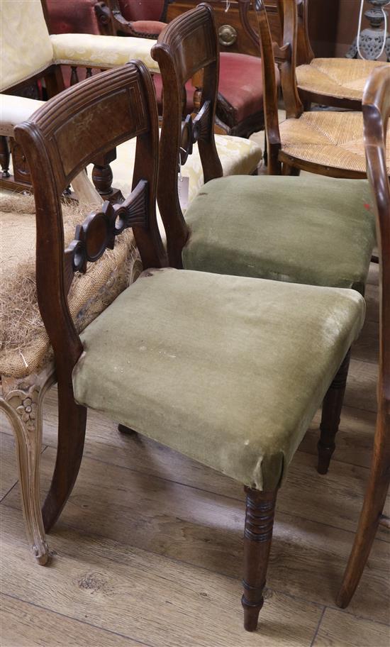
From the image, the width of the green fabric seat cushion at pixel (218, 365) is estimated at 49 centimetres.
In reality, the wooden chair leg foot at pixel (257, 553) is 5 centimetres wide.
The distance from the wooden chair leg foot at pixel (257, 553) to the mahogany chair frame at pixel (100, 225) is 69 centimetres.
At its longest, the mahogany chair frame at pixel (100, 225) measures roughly 88 centimetres.
